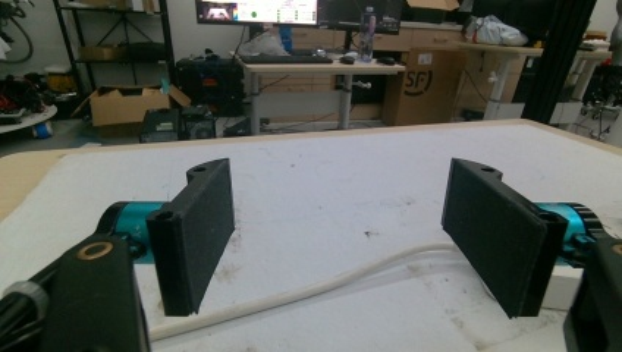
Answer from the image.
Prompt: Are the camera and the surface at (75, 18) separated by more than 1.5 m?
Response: yes

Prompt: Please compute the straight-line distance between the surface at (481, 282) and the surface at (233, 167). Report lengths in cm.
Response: About 28.6 cm, straight-line.

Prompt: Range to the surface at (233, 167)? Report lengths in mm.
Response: Depth: 393 mm.

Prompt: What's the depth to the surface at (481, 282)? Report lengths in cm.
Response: The surface at (481, 282) sits about 23.5 cm away.

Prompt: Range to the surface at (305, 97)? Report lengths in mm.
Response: Around 2082 mm.

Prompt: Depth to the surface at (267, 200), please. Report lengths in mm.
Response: The depth is 328 mm.

